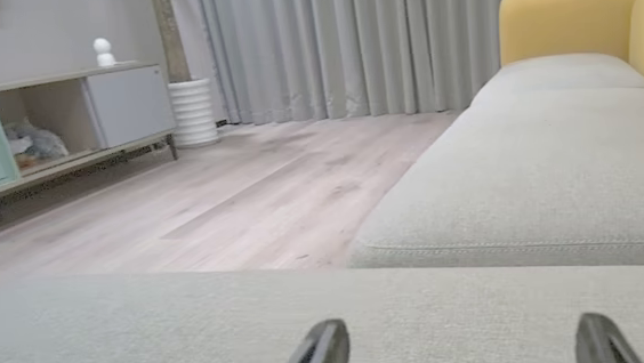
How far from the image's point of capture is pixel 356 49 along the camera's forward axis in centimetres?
395.3

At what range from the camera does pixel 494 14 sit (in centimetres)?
356.4

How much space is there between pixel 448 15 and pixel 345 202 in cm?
209.9

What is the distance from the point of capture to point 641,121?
966 millimetres

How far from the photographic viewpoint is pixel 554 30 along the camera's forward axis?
2615mm

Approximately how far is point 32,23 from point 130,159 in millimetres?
799

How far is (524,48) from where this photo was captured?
2700 millimetres

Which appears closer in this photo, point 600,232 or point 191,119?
point 600,232

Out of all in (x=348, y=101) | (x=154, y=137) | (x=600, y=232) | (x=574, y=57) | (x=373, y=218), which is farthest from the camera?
(x=348, y=101)

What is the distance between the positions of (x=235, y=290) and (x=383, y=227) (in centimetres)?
24.7

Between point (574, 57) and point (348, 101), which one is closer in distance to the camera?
point (574, 57)

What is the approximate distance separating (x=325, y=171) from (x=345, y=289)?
6.933 ft

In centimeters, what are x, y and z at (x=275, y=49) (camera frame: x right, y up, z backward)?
(-27.9, 86.0, -416.5)

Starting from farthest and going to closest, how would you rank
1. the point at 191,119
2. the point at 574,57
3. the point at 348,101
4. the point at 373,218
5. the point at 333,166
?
the point at 348,101 > the point at 191,119 > the point at 333,166 > the point at 574,57 > the point at 373,218

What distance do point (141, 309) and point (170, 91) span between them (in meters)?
3.123

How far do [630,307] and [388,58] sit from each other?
3.674 m

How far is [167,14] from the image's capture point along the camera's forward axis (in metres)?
3.586

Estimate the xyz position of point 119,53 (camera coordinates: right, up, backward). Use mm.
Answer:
(-1061, 666, -3542)

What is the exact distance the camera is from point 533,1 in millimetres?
2645

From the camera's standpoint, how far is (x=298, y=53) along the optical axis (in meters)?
4.116

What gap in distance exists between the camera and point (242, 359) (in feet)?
1.168

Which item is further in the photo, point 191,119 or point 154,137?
point 191,119

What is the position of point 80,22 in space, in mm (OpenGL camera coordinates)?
(-1168, 765, -3319)
